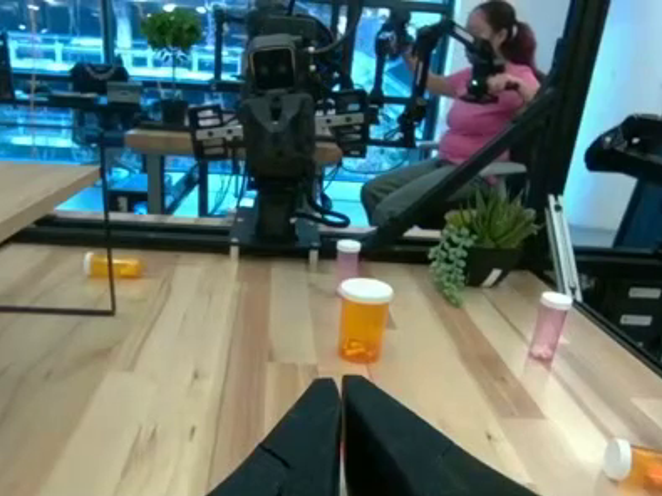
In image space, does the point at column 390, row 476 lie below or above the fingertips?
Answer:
Below
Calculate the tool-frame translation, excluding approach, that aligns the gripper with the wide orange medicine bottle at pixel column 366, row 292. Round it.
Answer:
Right 6 centimetres, down 9 centimetres
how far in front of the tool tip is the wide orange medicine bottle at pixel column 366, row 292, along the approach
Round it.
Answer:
35 centimetres
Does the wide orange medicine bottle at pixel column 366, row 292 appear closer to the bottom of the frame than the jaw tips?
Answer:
No
